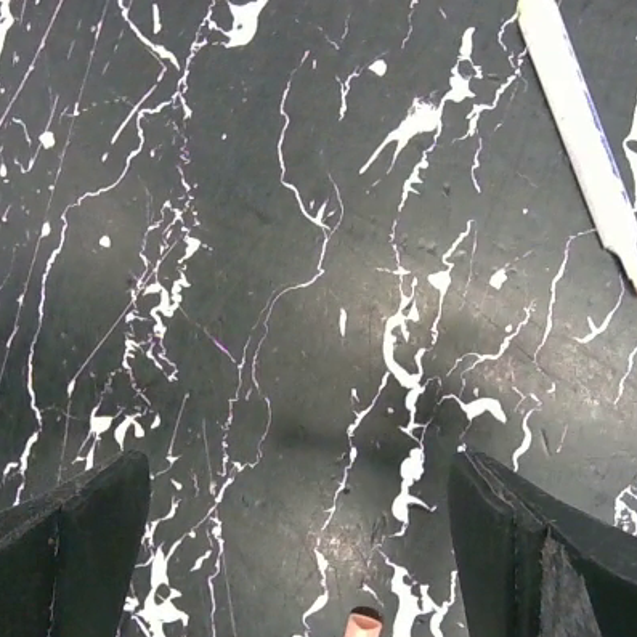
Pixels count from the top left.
Question: If the arm slides the brownish-pink cap at pixel <360, 629> to the left in the image, does that move it away from or toward the white pen at pixel <543, 28>?
Options: away from | toward
Answer: away from

Question: A tool is carried from the brownish-pink cap at pixel <360, 629> straight over to the white pen at pixel <543, 28>. Does it head left or right in the picture?
Options: left | right
Answer: right

Question: If this photo were flipped upside down, would the white pen at pixel <543, 28> appear below the brownish-pink cap at pixel <360, 629>?
Options: yes | no
Answer: yes

